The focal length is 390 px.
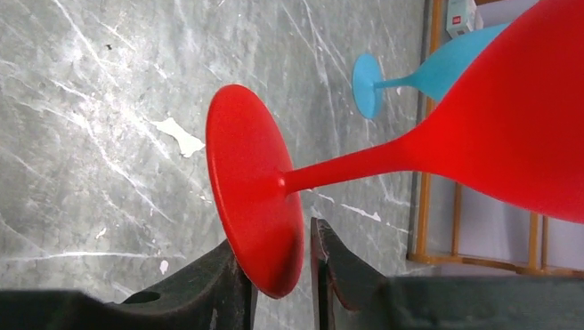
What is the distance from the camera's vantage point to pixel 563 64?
3.73 inches

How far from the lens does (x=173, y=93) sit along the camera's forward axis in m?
0.248

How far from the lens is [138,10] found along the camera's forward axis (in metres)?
0.230

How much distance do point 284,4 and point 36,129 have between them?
0.734 feet

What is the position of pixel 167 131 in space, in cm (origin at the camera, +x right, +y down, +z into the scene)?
(-7.8, -2.1, 24.5)

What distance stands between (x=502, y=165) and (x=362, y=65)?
13.91 inches

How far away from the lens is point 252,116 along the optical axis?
133 mm

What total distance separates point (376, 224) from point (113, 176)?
335 mm

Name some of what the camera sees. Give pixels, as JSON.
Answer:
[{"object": "blue glass", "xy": [433, 69]}]

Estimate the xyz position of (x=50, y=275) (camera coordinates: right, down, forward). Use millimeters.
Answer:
(-120, 55, 191)

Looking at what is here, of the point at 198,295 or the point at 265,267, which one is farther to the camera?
the point at 265,267

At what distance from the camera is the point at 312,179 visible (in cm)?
13.2

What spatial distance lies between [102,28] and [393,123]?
0.381m

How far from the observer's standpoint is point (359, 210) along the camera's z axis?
44.1 centimetres

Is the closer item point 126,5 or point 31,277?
point 31,277

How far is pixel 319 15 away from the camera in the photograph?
0.377 meters

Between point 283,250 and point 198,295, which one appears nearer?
point 198,295

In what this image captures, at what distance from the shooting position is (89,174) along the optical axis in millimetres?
207
